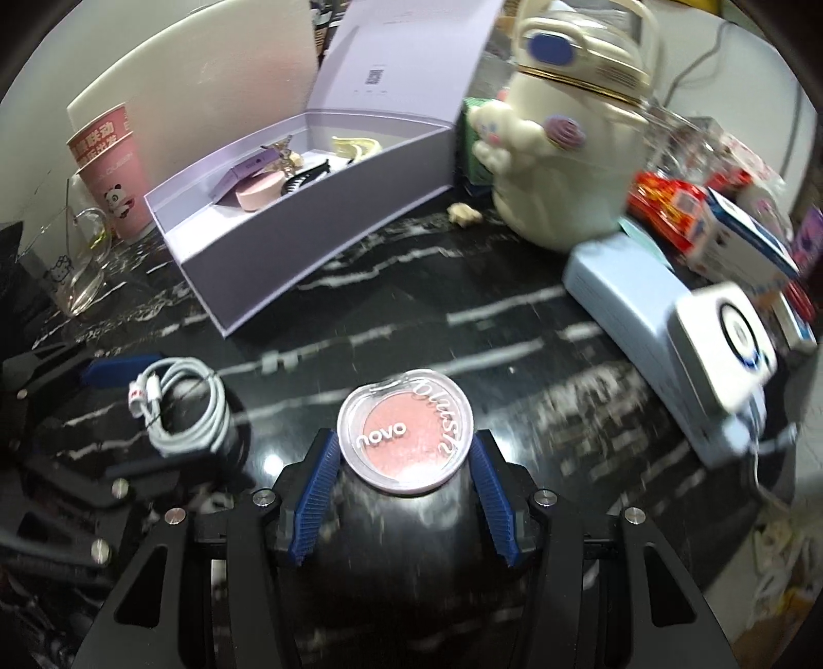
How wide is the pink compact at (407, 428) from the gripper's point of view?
around 55 millimeters
